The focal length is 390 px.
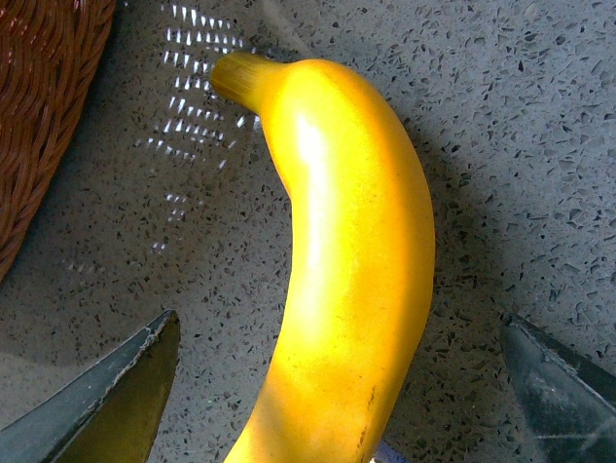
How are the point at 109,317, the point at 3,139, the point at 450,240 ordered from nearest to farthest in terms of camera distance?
the point at 450,240
the point at 3,139
the point at 109,317

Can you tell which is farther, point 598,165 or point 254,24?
point 254,24

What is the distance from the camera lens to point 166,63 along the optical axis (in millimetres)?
155

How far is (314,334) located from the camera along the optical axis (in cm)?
8.9

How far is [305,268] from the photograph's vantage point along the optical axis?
0.095 metres

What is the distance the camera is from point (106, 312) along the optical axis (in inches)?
6.48

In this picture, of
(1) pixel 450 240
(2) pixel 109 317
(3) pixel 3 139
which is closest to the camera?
(1) pixel 450 240

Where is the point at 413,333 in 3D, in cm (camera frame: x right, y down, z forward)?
(2.4, 2.3, 8.8)

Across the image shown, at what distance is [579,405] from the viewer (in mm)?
73

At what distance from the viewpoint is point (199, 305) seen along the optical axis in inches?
5.80

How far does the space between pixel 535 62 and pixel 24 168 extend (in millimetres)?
183

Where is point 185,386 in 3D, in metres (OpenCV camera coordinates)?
(-0.047, 0.060, 0.148)

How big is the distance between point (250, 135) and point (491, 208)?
8.4cm

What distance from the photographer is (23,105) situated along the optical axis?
0.453 feet

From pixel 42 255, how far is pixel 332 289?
0.157 meters

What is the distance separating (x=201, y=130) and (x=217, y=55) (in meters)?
0.029

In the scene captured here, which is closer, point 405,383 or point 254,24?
point 405,383

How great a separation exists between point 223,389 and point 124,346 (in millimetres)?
70

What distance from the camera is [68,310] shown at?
6.78 inches

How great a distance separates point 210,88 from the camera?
14.8 cm

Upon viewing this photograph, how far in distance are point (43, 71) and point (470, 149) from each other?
0.149m

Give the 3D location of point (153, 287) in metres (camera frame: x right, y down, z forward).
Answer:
(-0.062, 0.022, 0.155)

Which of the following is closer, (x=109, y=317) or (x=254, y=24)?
(x=254, y=24)
